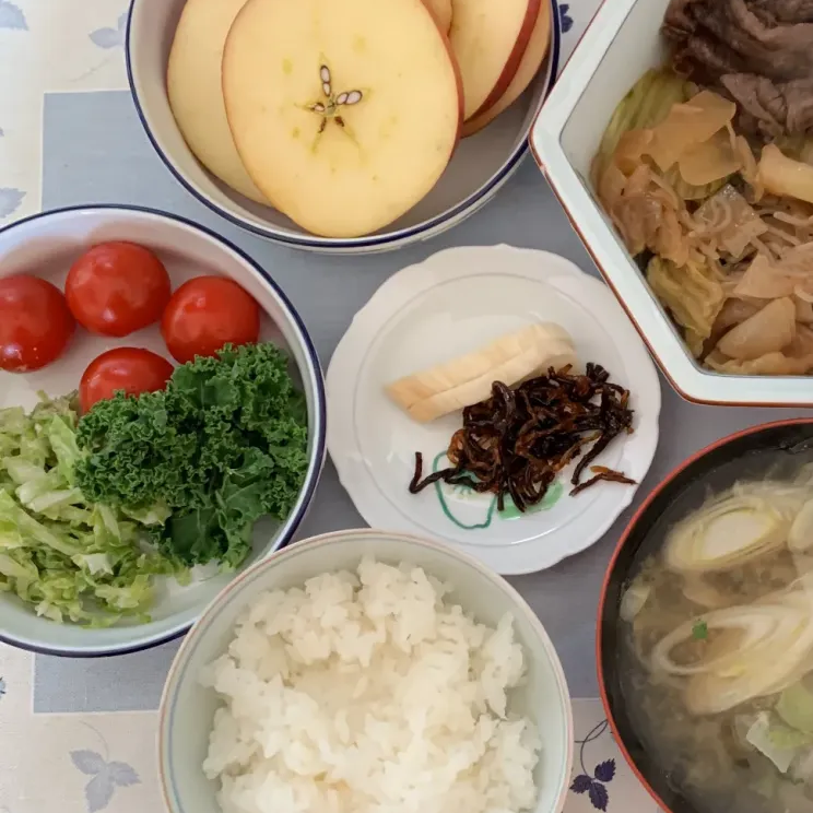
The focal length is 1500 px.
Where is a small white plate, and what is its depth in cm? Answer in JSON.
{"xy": [456, 328], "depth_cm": 48.6}
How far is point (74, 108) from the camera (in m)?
0.506
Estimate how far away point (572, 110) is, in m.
0.432
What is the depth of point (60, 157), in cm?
50.5
